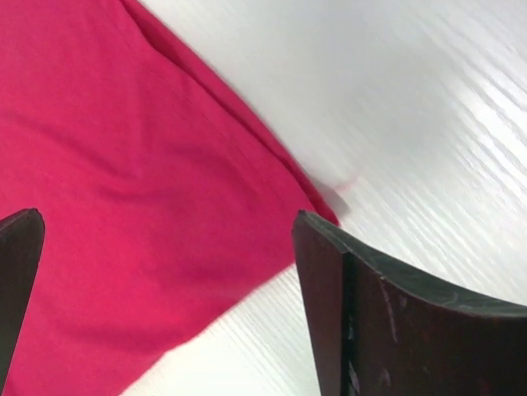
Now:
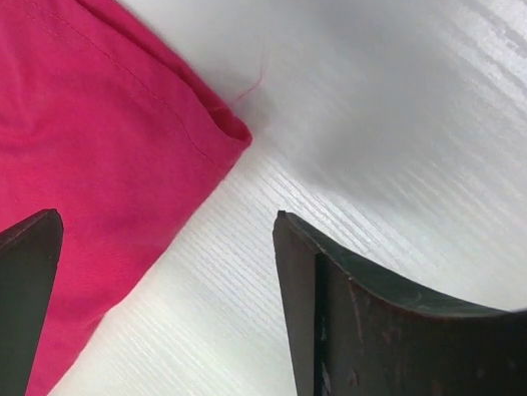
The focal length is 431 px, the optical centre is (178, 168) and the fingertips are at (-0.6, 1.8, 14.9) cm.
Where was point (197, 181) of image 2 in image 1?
[286, 249]
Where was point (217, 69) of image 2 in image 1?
[317, 168]
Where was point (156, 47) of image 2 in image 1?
[270, 141]
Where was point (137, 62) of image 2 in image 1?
[251, 149]
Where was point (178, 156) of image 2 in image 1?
[273, 227]
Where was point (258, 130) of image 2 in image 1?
[343, 217]
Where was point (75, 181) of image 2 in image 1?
[169, 233]
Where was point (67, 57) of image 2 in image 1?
[188, 132]
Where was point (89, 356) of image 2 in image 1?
[142, 388]
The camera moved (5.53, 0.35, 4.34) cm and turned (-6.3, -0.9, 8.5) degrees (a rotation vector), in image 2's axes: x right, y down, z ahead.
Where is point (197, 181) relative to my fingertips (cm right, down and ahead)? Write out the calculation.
Match in image 1: (286, 249)
Lens distortion: small
Corrected for the turn = (286, 249) rotated by (6.3, 0.9, -8.5) degrees = (299, 184)
Shift in x = 299 - 197 = 102 px
Pixels from centre = 299 - 178 = 121 px
Depth = (focal length * move right - pixels from centre * move ahead) / shift = (431 * 5.53 - 121 * 4.34) / 102 = (2383.43 - 525.14) / 102 = 1858.29 / 102 = 18.2 cm
Right of the camera = (x - centre x) * depth / focal length = (197 - 178) * 18.2 / 431 = 0.8 cm
Down from the camera = (y - centre y) * depth / focal length = (181 - 168) * 18.2 / 431 = 0.5 cm
Offset = (right, down, depth) - fingertips = (0.8, 0.5, 18.2) - (-0.6, 1.8, 14.9) = (1.4, -1.3, 3.3) cm
Would closing now pinch that exact spot? no
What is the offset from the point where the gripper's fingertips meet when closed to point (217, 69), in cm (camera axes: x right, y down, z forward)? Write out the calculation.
Match in image 1: (317, 168)
Lens distortion: small
Corrected for the turn = (317, 168) rotated by (6.3, 0.9, -8.5) degrees = (321, 99)
Shift in x = 321 - 217 = 104 px
Pixels from centre = 321 - 178 = 143 px
Depth = (focal length * move right - pixels from centre * move ahead) / shift = (431 * 5.53 - 143 * 4.34) / 104 = (2383.43 - 620.62) / 104 = 1762.81 / 104 = 17.0 cm
Right of the camera = (x - centre x) * depth / focal length = (217 - 178) * 17.0 / 431 = 1.5 cm
Down from the camera = (y - centre y) * depth / focal length = (69 - 168) * 17.0 / 431 = -3.9 cm
Offset = (right, down, depth) - fingertips = (1.5, -3.9, 17.0) - (-0.6, 1.8, 14.9) = (2.1, -5.7, 2.1) cm
Would closing now pinch that exact spot? no
